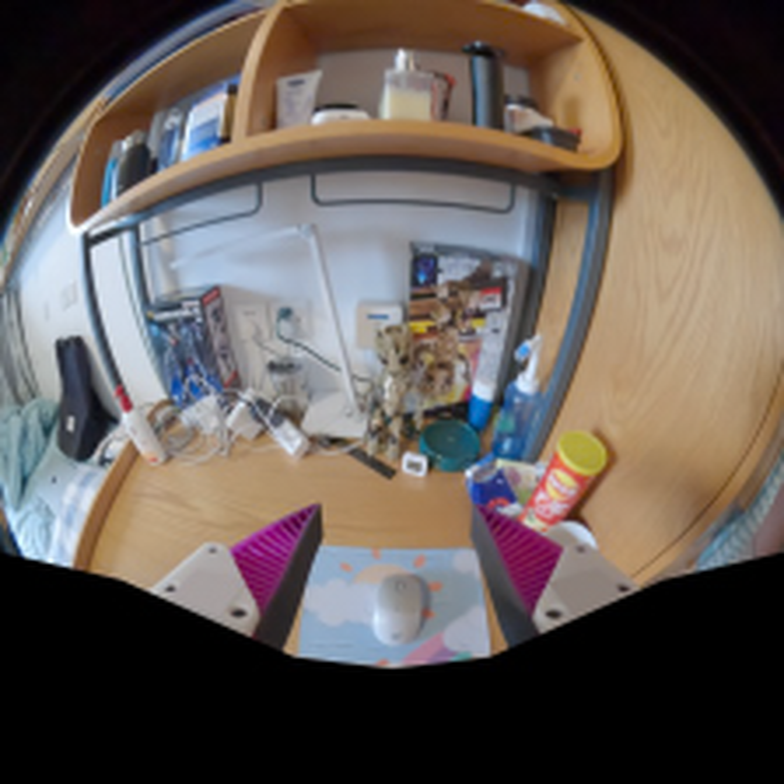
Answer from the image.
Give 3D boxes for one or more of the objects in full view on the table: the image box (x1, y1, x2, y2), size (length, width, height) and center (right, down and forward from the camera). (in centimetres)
1. green round container: [420, 420, 480, 472]; [11.4, 10.4, 3.7]; [11.4, 10.9, 58.9] cm
2. white power strip: [248, 392, 312, 458]; [12.8, 4.4, 9.9]; [-21.6, 7.3, 57.6] cm

